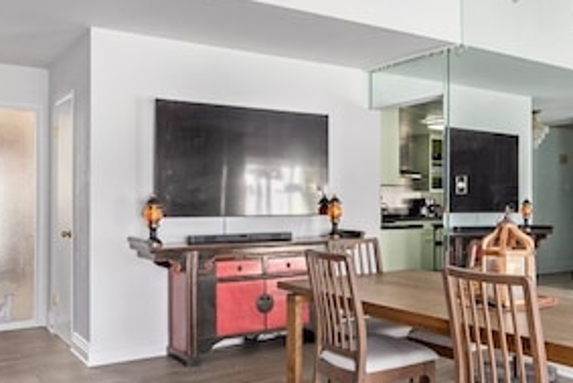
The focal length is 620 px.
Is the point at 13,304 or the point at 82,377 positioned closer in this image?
the point at 82,377

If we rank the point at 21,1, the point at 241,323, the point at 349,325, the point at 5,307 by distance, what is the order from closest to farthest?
the point at 349,325 < the point at 21,1 < the point at 241,323 < the point at 5,307

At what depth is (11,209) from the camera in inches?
239

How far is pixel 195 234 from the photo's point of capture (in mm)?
5207

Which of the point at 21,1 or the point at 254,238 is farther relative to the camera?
the point at 254,238

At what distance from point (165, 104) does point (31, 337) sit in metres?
2.44

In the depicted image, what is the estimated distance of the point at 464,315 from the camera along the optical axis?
7.04ft

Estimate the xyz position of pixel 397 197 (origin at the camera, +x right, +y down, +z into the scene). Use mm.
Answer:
(1503, 84, 8198)

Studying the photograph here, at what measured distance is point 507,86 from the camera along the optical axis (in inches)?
205

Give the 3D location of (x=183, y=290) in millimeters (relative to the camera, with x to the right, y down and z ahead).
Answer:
(-764, 752, 4782)

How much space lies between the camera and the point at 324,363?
3.01m

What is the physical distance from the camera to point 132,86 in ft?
16.2

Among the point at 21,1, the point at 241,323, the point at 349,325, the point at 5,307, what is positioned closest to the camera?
the point at 349,325

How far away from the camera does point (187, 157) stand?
505cm

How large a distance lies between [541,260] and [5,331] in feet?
15.5

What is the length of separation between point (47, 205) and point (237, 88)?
2.22 m

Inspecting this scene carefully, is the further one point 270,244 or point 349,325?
point 270,244

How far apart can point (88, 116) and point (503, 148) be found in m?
3.35

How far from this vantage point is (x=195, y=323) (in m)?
4.61

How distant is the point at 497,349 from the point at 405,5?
123 inches

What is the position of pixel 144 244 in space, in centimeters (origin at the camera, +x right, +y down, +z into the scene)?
(-104, 39, 474)

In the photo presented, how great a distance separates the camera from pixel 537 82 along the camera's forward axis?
4944 millimetres

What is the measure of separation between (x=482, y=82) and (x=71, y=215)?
3674 millimetres
